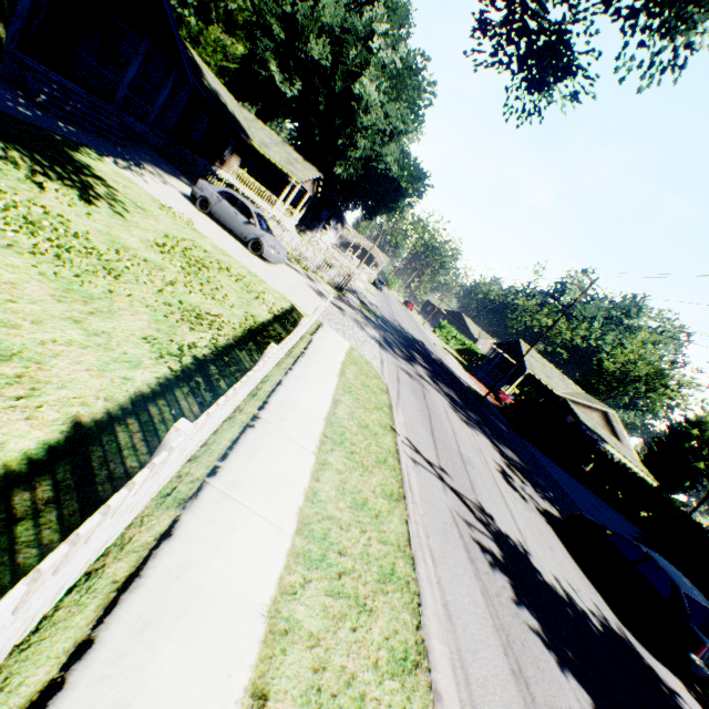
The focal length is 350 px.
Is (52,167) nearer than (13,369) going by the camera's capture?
No

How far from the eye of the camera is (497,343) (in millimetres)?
46594

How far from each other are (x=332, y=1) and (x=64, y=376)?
42019 millimetres

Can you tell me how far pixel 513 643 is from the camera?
531 cm

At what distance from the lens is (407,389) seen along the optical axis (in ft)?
46.4

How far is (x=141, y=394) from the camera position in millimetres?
4449

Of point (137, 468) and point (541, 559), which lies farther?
point (541, 559)

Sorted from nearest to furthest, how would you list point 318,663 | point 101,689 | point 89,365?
point 101,689, point 318,663, point 89,365

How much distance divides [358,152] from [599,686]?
130 ft

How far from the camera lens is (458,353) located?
200 ft

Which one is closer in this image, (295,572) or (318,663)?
(318,663)

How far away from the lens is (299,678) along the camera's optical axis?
2889 mm

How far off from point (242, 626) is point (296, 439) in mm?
2963

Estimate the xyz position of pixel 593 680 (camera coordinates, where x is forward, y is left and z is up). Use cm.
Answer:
(589, -396, -542)

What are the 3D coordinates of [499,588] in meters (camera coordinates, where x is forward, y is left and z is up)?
(6.32, -2.58, -4.18)

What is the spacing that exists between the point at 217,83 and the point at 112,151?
67.3ft

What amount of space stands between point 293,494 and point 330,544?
2.53ft

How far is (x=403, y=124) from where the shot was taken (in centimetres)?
3603

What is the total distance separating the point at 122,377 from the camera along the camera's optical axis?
4484 mm

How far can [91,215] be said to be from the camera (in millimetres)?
7812

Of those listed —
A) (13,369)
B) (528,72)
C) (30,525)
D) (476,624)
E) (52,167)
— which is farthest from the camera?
(528,72)

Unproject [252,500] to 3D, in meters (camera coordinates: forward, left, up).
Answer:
(4.10, 1.19, -1.69)

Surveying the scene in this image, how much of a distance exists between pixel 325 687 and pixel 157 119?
93.1ft
